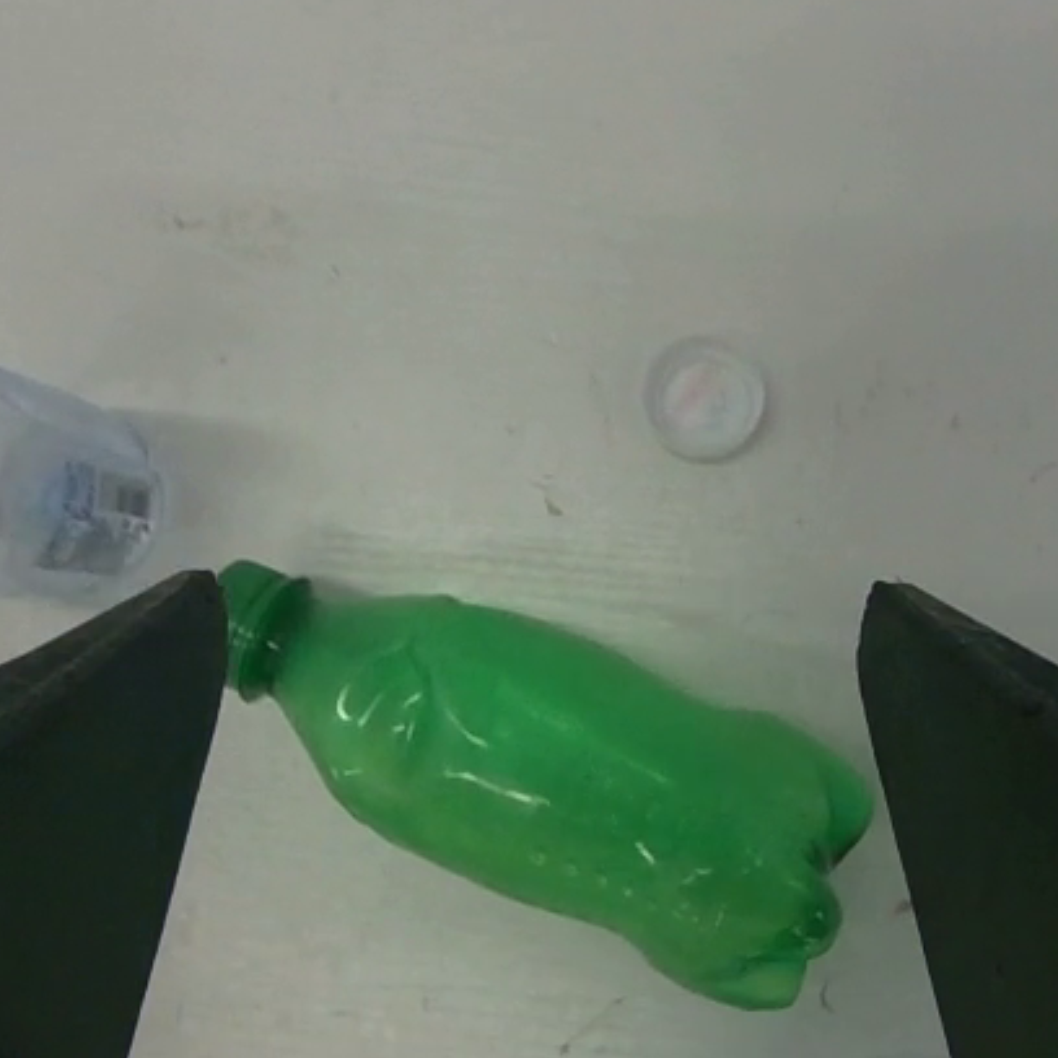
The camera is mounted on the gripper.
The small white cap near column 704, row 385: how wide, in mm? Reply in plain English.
To grasp the small white cap near column 704, row 385, the gripper must open about 31 millimeters.
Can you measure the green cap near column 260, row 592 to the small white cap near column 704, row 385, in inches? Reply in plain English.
A straight line from the green cap near column 260, row 592 to the small white cap near column 704, row 385 would be 4.9 inches long.
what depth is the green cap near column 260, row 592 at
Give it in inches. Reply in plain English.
The estimated depth of the green cap near column 260, row 592 from the camera is 10.6 inches.
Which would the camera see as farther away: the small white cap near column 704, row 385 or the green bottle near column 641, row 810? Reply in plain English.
Looking at the small white cap near column 704, row 385 and the green bottle near column 641, row 810, the one further back is the small white cap.
